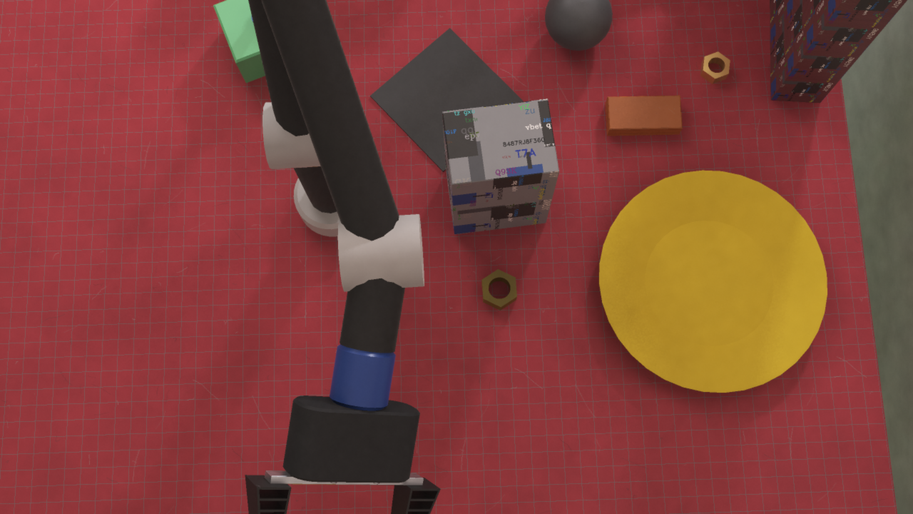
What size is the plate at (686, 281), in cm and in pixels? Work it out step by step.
Real size ≈ 21.4 cm
Edge pixels: (599, 281), (826, 281)
Apparent size = 826 − 599 = 227 px
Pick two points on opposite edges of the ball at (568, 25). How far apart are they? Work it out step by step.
Real size ≈ 6.2 cm
Edge pixels: (546, 25), (610, 25)
Apparent size = 610 − 546 = 64 px
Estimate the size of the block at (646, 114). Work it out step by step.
Real size ≈ 7.4 cm
Edge pixels: (606, 116), (681, 114)
Apparent size = √((681 − 606)² + (116 − 114)²) = 75 px
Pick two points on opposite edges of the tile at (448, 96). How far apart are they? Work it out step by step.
Real size ≈ 10.9 cm
Edge pixels: (408, 135), (484, 62)
Apparent size = √((484 − 408)² + (135 − 62)²) = 105 px
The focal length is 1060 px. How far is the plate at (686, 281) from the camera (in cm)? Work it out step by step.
Depth = focal length × real size ÷ apparent size = 1060 × 21.4 ÷ 227 = 99.9 cm
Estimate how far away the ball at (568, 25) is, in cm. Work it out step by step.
Depth = focal length × real size ÷ apparent size = 1060 × 6.2 ÷ 64 = 102.7 cm
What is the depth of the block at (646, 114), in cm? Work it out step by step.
Depth = focal length × real size ÷ apparent size = 1060 × 7.4 ÷ 75 = 104.6 cm
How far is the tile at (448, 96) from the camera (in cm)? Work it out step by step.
Depth = focal length × real size ÷ apparent size = 1060 × 10.9 ÷ 105 = 110.0 cm
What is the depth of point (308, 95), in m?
0.72
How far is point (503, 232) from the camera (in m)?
1.04
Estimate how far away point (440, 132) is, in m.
1.06
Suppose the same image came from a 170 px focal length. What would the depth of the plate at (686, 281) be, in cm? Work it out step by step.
Depth = focal length × real size ÷ apparent size = 170 × 21.4 ÷ 227 = 16.0 cm
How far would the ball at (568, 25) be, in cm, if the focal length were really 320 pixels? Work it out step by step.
Depth = focal length × real size ÷ apparent size = 320 × 6.2 ÷ 64 = 31.0 cm
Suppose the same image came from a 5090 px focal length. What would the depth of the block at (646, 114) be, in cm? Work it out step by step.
Depth = focal length × real size ÷ apparent size = 5090 × 7.4 ÷ 75 = 502.2 cm
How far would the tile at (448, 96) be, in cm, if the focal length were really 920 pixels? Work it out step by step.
Depth = focal length × real size ÷ apparent size = 920 × 10.9 ÷ 105 = 95.5 cm
